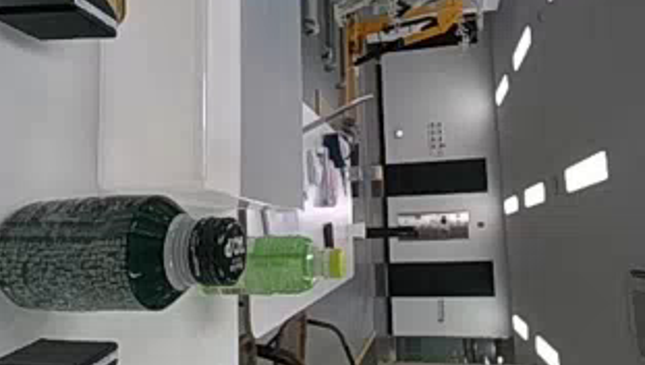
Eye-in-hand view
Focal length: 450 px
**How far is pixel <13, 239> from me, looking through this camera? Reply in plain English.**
Somewhere near 9.6 in.

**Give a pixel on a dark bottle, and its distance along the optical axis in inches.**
<73, 256>, 9.2 in

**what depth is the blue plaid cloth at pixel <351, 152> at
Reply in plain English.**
I can't see the blue plaid cloth here.

